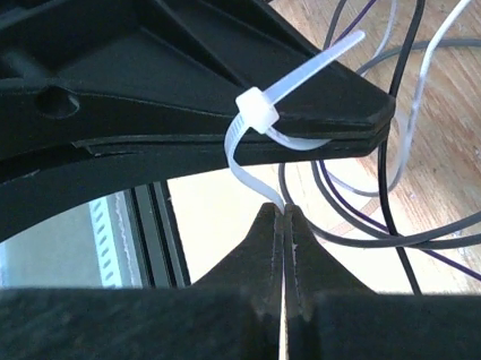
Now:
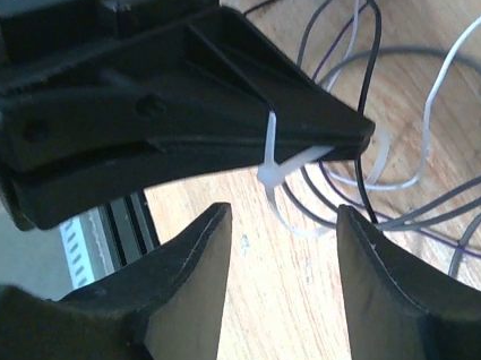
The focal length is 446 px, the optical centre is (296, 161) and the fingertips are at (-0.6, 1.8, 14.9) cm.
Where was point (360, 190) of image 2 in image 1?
[381, 197]
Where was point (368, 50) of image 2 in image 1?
[406, 28]
